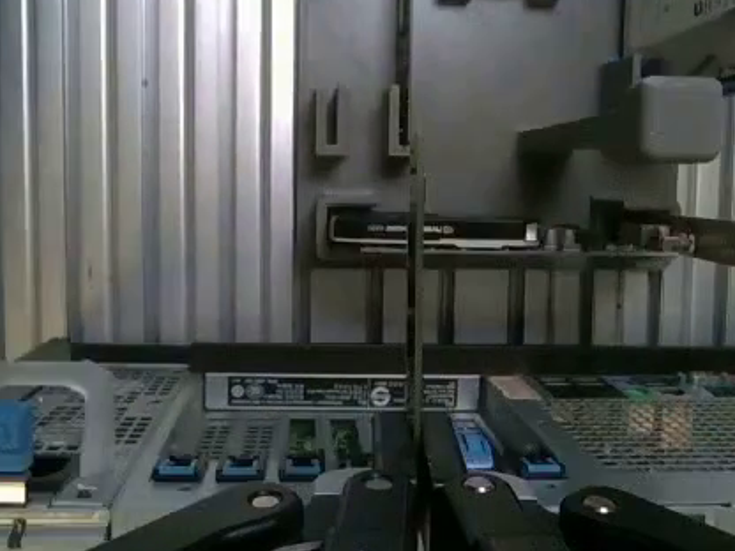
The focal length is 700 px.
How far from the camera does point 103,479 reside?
22.4 cm

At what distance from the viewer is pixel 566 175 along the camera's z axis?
372 millimetres

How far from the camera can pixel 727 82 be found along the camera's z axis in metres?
0.283

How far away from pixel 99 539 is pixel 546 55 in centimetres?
30.4

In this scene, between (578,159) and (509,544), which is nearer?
(509,544)

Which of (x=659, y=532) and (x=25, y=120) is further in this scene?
(x=25, y=120)

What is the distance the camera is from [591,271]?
1.281 feet

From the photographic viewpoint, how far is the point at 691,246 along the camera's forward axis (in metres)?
0.302

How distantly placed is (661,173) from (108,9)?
308 millimetres

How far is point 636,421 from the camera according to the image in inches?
12.06

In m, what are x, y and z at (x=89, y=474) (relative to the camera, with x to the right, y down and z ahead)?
(-0.090, 0.064, 0.226)

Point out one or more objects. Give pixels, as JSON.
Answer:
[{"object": "ram", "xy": [414, 317]}]

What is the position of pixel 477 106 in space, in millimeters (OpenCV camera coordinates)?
(58, -89, 363)

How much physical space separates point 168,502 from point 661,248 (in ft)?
0.728

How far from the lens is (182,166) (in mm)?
360

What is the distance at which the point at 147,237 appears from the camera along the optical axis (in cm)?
36.1

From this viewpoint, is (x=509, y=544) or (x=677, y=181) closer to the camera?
(x=509, y=544)

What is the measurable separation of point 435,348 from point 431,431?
0.225 m
